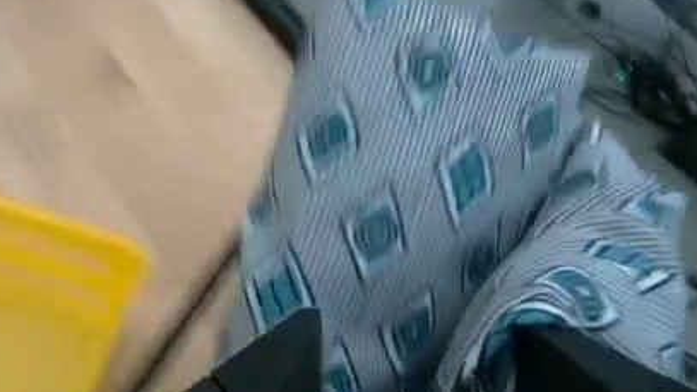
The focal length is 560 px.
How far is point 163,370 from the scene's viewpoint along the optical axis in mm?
272

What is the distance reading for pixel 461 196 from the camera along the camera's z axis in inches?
5.46

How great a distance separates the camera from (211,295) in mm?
305

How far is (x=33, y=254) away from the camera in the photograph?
24.1cm

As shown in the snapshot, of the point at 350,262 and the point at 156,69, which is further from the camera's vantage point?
the point at 156,69

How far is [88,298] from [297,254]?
15.7cm

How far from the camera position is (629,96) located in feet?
6.962

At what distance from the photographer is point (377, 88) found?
14.1 cm

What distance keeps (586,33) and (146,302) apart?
7.897 feet

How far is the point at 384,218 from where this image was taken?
0.140 metres

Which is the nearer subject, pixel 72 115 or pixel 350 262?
pixel 350 262

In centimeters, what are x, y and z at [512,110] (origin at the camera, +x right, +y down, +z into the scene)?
(4.1, -2.1, 13.9)

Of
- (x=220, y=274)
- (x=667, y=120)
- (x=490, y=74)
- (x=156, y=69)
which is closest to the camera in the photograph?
(x=490, y=74)

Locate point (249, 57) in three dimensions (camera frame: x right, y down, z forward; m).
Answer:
(-0.077, -0.107, 0.441)

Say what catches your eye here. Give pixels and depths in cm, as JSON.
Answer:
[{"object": "cloth", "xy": [459, 216], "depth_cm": 13.9}]

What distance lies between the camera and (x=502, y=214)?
13.9 cm

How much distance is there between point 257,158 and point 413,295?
0.254 m

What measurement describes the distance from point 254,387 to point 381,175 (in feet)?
0.261
